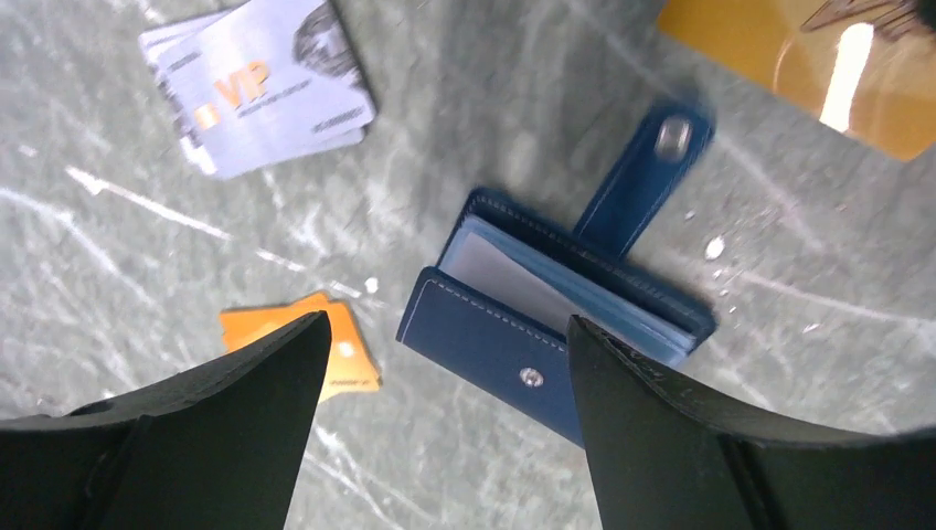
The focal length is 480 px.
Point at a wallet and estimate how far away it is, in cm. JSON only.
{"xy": [524, 273], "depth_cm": 17.8}
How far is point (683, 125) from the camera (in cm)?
15.2
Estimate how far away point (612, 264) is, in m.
0.178
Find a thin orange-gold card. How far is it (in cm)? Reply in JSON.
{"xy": [840, 54], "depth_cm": 13.2}
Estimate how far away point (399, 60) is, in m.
0.170
